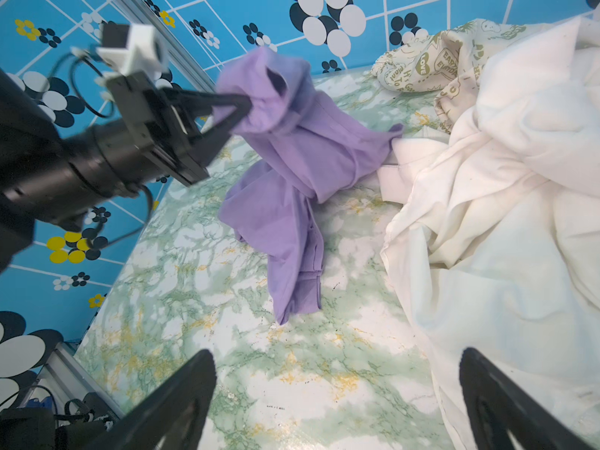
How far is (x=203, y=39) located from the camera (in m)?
0.696

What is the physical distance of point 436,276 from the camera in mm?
219

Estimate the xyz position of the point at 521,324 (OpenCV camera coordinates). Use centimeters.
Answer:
(14.9, 6.3, 15.2)

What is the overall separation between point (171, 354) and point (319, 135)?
1.409ft

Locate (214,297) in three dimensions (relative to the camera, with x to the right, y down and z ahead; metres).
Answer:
(-0.147, 0.120, 0.475)

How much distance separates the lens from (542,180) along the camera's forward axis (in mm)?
176

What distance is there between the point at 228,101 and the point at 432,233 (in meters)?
0.243

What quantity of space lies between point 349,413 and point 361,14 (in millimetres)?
621

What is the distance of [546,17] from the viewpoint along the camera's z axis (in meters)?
0.341

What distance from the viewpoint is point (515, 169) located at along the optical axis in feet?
0.589

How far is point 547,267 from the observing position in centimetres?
15.5

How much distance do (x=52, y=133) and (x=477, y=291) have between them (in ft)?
1.139

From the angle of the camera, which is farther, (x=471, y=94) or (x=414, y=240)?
(x=471, y=94)

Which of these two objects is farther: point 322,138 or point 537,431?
point 322,138

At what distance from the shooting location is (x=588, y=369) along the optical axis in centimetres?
14.2

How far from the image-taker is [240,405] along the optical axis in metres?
0.367

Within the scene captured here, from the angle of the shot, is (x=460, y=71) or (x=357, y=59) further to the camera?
(x=357, y=59)

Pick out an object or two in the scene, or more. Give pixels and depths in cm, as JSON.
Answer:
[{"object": "lavender cloth", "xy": [294, 175], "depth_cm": 33.2}, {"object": "white cloth", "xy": [539, 195], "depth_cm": 17.4}]
